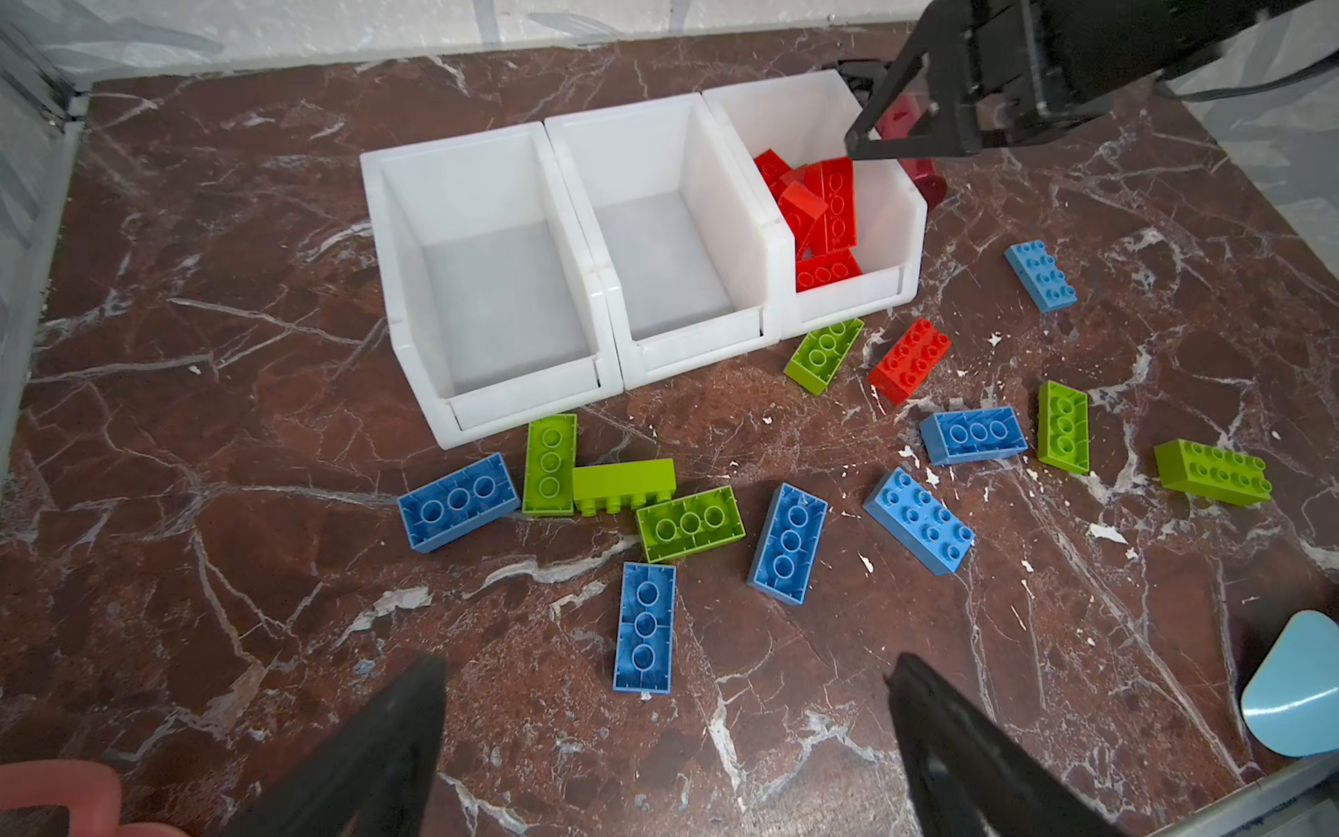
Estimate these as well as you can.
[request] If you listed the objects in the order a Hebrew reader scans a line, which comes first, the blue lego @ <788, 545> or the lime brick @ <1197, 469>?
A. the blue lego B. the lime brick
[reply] B. the lime brick
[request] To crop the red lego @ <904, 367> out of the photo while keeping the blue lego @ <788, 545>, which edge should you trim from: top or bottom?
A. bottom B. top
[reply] B. top
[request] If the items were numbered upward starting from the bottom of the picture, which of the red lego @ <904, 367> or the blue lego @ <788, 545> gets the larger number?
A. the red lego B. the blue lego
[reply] A. the red lego
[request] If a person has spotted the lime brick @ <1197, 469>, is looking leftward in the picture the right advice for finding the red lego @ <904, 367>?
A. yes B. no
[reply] A. yes
